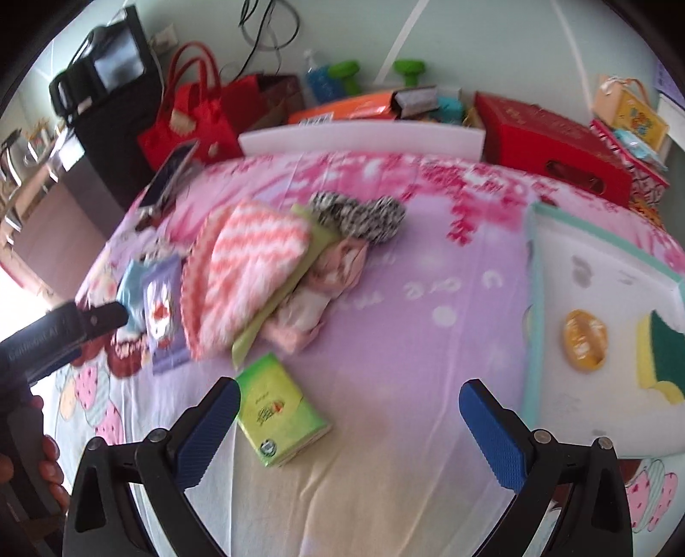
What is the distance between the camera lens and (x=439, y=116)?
16.22 inches

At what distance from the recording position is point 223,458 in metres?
0.151

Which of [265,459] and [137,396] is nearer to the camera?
[265,459]

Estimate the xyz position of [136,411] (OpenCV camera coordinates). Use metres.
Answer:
(-0.201, 0.104, 0.175)

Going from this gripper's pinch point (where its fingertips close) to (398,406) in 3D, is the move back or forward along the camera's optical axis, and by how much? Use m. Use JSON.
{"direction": "forward", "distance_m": 0.032}

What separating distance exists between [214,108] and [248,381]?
463mm

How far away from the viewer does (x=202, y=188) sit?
0.352 meters

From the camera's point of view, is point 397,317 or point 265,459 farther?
point 397,317

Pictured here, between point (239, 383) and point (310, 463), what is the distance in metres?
0.071

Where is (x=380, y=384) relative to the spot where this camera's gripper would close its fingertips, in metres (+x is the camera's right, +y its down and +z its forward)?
(0.022, 0.019, 0.041)

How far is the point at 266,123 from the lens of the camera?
17.37 inches

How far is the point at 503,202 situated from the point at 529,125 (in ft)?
0.781

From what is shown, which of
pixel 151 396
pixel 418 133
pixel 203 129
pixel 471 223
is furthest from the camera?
pixel 203 129

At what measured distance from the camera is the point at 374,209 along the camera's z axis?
0.688 feet

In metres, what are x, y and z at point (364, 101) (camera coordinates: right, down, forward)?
(0.026, -0.302, 0.312)

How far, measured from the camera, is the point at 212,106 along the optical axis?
332 mm

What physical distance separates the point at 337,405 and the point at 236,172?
1.235ft

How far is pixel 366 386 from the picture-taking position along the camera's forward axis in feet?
0.562

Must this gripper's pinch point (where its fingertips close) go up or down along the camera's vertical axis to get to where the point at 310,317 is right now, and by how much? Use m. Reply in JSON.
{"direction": "up", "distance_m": 0.026}

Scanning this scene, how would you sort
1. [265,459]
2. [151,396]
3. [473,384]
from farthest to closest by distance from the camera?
[151,396]
[265,459]
[473,384]

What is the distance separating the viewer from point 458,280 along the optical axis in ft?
0.677

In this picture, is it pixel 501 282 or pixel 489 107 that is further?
pixel 489 107

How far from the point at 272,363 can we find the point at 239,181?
302mm

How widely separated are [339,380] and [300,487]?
0.080 metres

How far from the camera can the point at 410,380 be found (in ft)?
0.554

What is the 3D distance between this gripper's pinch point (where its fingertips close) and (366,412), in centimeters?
5.0

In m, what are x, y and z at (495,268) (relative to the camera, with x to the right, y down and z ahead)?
(0.132, -0.030, 0.208)
